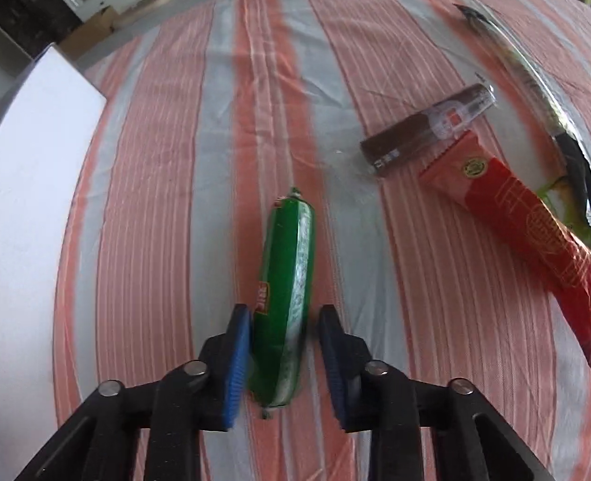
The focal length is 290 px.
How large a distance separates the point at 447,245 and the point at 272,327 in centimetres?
8.7

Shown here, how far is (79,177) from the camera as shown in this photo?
0.655 feet

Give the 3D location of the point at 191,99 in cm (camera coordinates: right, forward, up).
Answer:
(-7.9, 19.1, 10.8)

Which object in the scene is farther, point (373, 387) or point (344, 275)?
point (344, 275)

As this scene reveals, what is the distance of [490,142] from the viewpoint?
13.1cm

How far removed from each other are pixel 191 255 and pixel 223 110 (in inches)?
3.98

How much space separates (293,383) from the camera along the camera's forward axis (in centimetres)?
11.0

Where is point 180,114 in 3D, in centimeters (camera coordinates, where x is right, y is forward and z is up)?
(-8.4, 18.8, 9.4)

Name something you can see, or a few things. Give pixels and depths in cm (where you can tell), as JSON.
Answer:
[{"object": "brown bar", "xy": [426, 131], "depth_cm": 12.5}, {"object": "red packet", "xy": [533, 237]}, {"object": "long dark packet", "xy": [555, 117]}, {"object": "green sausage-shaped snack", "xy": [286, 284], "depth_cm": 11.4}]

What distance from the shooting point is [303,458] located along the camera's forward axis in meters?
0.106

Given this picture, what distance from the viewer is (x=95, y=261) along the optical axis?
166mm

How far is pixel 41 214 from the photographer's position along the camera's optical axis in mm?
168

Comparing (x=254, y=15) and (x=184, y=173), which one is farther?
(x=254, y=15)

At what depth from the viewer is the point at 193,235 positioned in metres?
0.153

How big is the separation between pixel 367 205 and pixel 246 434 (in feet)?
0.412

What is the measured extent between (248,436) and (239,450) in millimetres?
10

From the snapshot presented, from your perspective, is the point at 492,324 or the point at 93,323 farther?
the point at 93,323

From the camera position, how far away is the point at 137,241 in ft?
0.528
